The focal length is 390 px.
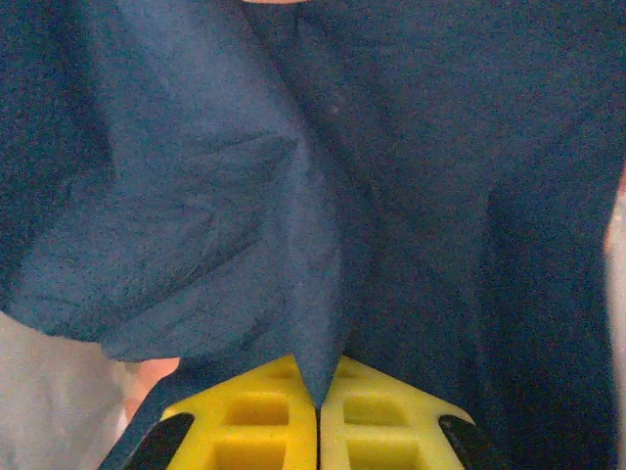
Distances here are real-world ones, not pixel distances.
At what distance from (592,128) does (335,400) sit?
0.342 ft

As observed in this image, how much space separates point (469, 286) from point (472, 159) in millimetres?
39

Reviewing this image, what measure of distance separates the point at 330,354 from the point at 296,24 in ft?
0.314

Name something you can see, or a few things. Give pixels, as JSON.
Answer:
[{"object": "dark blue napkin", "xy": [293, 147]}]

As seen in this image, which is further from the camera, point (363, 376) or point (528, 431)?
point (528, 431)

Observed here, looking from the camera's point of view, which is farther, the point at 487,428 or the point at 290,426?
the point at 487,428

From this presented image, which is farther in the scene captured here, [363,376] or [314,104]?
[314,104]

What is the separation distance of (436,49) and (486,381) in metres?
0.100

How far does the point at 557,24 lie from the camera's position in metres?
0.110

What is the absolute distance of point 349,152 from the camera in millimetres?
115

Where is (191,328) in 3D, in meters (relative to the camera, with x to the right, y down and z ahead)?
(-0.031, 0.024, 0.100)

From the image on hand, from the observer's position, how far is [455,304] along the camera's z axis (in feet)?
0.388

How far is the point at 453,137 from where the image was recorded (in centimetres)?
11.7

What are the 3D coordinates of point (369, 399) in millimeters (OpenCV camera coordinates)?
(11, 31, 71)

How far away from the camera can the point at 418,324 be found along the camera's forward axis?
113 mm

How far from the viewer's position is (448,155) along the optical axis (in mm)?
117

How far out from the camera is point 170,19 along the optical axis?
94 mm

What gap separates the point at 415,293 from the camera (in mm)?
116
